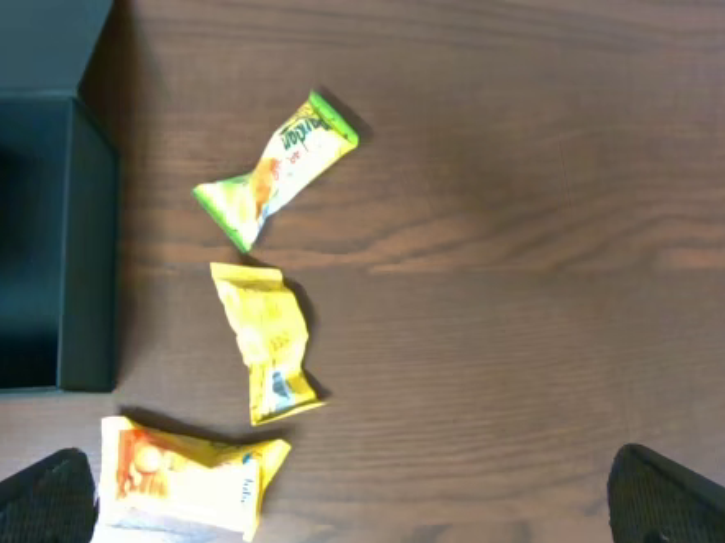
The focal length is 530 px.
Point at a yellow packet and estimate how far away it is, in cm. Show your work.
Location: (261, 305)
Opposite edges: (250, 268), (290, 415)
Span in the image = sqrt((290 - 250)^2 + (415 - 268)^2) = 152 px
True span: about 10.7 cm
Distance from the camera = focal length * true span / span in the image = 530 * 10.7 / 152 = 37.3 cm
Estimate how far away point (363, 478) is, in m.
0.37
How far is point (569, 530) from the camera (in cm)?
37.3
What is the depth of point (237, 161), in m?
0.41
